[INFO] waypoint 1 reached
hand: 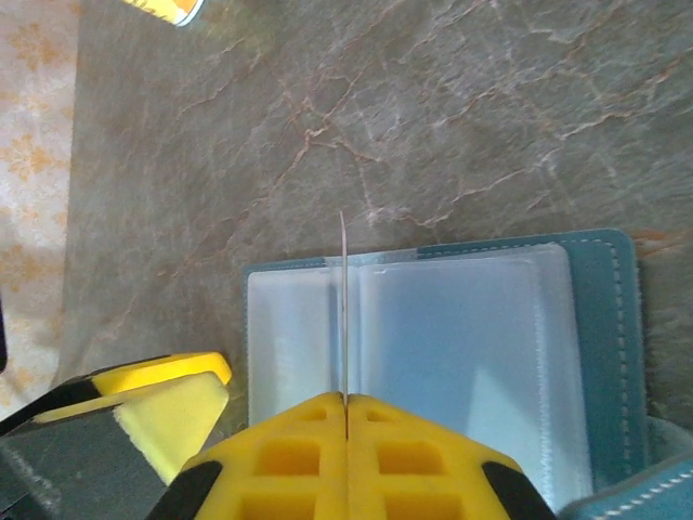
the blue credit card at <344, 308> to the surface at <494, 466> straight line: 3.3 inches
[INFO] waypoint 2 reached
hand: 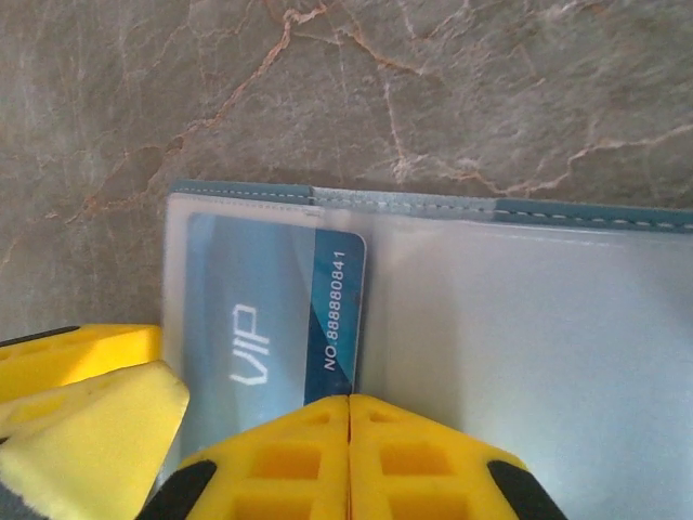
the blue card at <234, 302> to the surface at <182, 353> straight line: 1.3 inches
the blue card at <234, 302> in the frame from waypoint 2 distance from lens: 4.9 inches
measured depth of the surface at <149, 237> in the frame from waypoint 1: 12.0 inches
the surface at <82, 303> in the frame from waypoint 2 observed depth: 7.4 inches
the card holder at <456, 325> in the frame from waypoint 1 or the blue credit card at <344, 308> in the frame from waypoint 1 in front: the card holder
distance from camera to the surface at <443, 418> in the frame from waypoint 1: 4.6 inches
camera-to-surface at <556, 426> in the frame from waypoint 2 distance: 3.0 inches
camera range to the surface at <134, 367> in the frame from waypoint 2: 4.3 inches
